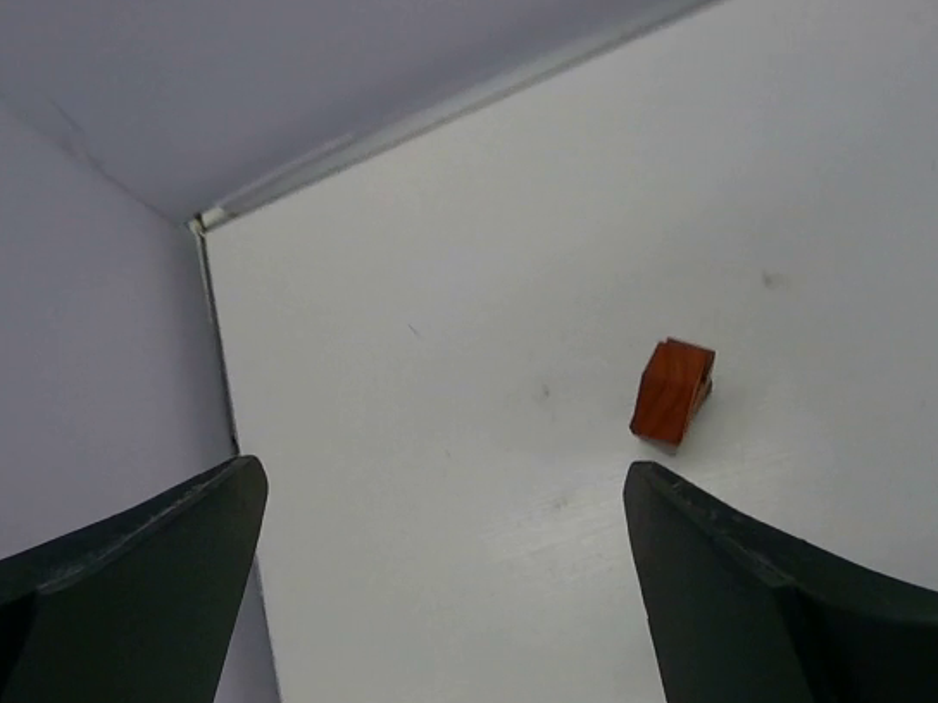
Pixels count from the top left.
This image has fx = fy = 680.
Operator: The glossy reddish-brown block, left or right of the fingertips, and how much? Use millimeters.
Robot: right: 128
Operator: Along the gripper's forward direction, how far do the fingertips have left to the glossy reddish-brown block? Use millimeters. Digits only.
Robot: 179
